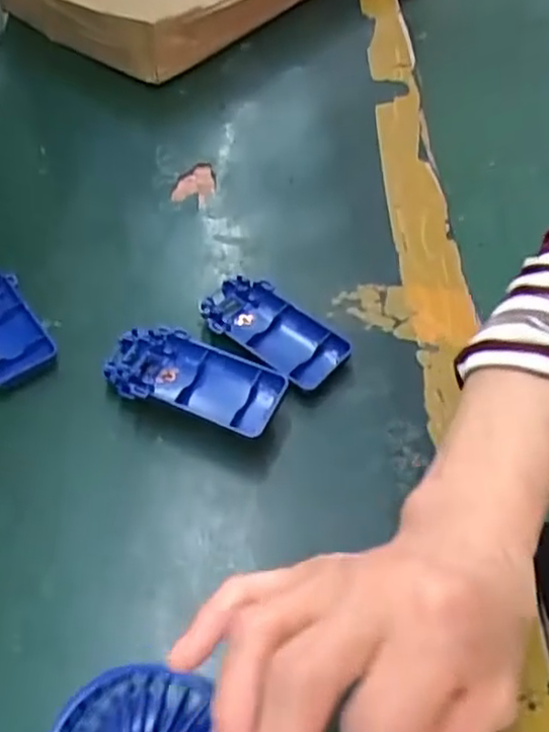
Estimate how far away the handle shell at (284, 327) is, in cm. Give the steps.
Opposite edges: (216, 292), (335, 370)
Physical size ≈ 8.8 cm
Apparent size = √((335 - 216)² + (370 - 292)²) = 142 px
Focal length ≈ 720 px
Depth = focal length × physical size / apparent size = 720 × 8.8 / 142 = 44.6 cm
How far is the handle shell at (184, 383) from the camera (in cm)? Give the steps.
Opposite edges: (115, 352), (279, 404)
Physical size ≈ 9.9 cm
Apparent size = √((279 - 115)² + (404 - 352)²) = 172 px
Depth = focal length × physical size / apparent size = 720 × 9.9 / 172 = 41.4 cm
